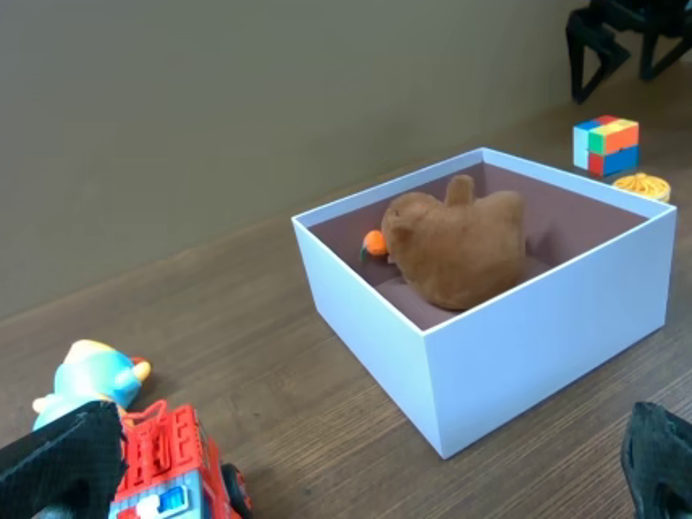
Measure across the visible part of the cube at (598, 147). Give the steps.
True size ≈ 6.8 cm
Endpoints: (573, 147), (637, 147)
Size in pixels = 637 - 573 = 64 px
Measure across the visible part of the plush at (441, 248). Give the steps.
True size ≈ 10.0 cm
Endpoints: (398, 264), (523, 220)
Size in pixels = √((523 - 398)² + (264 - 220)²) = 133 px
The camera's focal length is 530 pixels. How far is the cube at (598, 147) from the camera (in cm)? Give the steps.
Depth = focal length × true size / size in pixels = 530 × 6.8 / 64 = 56.3 cm
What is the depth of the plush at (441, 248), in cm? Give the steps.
Depth = focal length × true size / size in pixels = 530 × 10.0 / 133 = 39.8 cm
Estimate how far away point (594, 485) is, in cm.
26.8
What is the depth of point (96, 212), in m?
0.553
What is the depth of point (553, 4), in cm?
76.3
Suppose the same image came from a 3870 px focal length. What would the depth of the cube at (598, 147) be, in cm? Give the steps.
Depth = focal length × true size / size in pixels = 3870 × 6.8 / 64 = 411.2 cm
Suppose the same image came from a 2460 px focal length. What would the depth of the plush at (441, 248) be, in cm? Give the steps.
Depth = focal length × true size / size in pixels = 2460 × 10.0 / 133 = 185.0 cm
